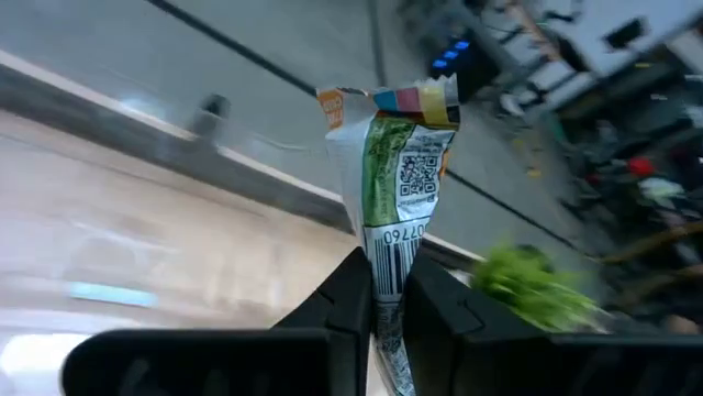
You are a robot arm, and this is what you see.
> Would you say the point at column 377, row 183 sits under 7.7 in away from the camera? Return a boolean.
True
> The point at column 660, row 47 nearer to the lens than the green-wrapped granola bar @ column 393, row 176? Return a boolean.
False
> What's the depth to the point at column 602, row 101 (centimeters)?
About 384.0 cm
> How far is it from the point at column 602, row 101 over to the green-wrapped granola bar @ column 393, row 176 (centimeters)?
About 475.0 cm
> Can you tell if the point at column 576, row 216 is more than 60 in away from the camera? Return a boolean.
True
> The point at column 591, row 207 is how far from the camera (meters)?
About 3.932 m
